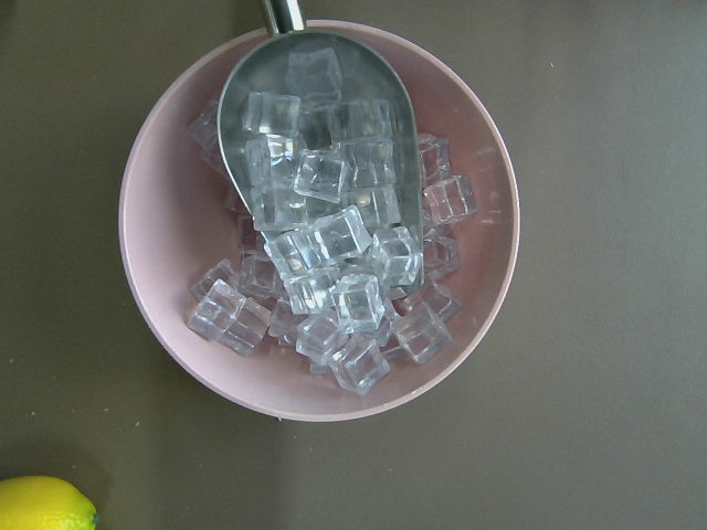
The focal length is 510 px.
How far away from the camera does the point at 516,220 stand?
253mm

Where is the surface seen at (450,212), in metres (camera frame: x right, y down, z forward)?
(0.055, -0.029, 0.294)

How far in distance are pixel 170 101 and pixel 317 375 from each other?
16.8cm

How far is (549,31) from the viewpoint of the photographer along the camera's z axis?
0.347 m

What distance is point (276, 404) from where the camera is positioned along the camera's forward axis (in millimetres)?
261

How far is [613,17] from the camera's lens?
346 millimetres

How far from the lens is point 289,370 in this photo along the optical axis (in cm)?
30.1

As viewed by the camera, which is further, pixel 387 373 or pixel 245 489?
pixel 245 489

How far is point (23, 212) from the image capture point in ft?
1.153

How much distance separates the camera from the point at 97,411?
35.4 cm

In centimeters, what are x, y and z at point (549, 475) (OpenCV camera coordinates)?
(13.5, 14.7, 35.4)

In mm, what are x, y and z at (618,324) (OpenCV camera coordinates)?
(181, 42, 351)

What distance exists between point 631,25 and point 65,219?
0.409m

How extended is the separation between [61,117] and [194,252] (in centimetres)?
14.7

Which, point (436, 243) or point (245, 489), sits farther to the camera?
point (245, 489)

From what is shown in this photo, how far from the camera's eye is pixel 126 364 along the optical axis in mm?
353

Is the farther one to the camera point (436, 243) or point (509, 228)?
point (436, 243)

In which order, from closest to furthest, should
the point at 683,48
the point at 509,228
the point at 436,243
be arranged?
the point at 509,228, the point at 436,243, the point at 683,48

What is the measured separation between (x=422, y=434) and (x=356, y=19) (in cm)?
28.8

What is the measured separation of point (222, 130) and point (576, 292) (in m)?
0.253

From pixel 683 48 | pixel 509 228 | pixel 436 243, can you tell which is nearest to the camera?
pixel 509 228

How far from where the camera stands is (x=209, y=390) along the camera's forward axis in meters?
0.353

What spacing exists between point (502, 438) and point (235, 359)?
0.634 ft
